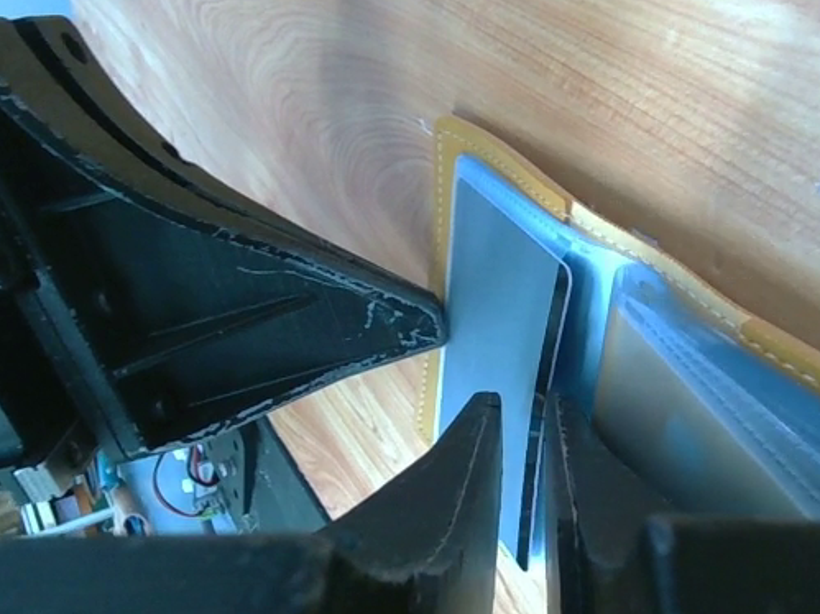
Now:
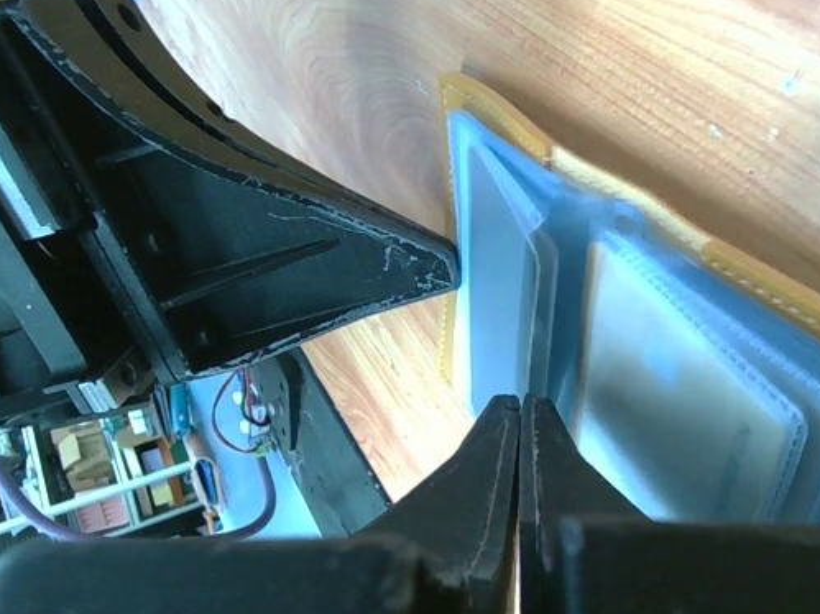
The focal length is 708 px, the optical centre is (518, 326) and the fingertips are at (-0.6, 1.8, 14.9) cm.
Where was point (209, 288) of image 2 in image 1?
[169, 352]
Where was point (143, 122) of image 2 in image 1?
[101, 166]
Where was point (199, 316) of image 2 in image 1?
[155, 383]
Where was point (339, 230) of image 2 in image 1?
[317, 285]
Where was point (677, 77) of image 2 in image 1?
[770, 126]
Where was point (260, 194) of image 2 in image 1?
[231, 247]
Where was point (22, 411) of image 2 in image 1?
out of view
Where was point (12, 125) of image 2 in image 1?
out of view
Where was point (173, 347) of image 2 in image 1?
[126, 420]
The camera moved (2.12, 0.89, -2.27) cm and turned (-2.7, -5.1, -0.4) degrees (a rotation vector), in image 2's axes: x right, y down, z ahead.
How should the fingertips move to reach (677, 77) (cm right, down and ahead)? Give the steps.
In image 1: (770, 126)
Lens distortion: small
With the camera's turn undone = (770, 126) rotated by (2.7, 5.1, 0.4) degrees = (850, 83)
Disparity in x = 850 - 677 = 173 px
Pixels from centre = 850 - 518 = 332 px
Depth = (focal length * move right - pixels from centre * move ahead) / disparity = (708 * 2.12 - 332 * (-2.27)) / 173 = (1500.96 - (-753.64)) / 173 = 2254.6 / 173 = 13.0 cm
Right of the camera = (x - centre x) * depth / focal length = (677 - 518) * 13.0 / 708 = 2.9 cm
Down from the camera = (y - centre y) * depth / focal length = (77 - 326) * 13.0 / 708 = -4.6 cm
From the fingertips = (right, down, depth) - fingertips = (2.9, -4.6, 13.0) - (-0.6, 1.8, 14.9) = (3.5, -6.4, -1.9) cm
If I closed now, would that point be between the fingertips? no
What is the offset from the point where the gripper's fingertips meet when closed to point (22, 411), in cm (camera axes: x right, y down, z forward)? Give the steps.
In image 1: out of view, so can't triangulate
Depth by eye: about 20.0 cm
Right of the camera: about -14.2 cm
Down from the camera: about 2.4 cm
From the fingertips = (right, down, depth) - fingertips = (-14.2, 2.4, 20.0) - (-0.6, 1.8, 14.9) = (-13.6, 0.6, 5.1) cm
If I closed now, would that point be between the fingertips? no
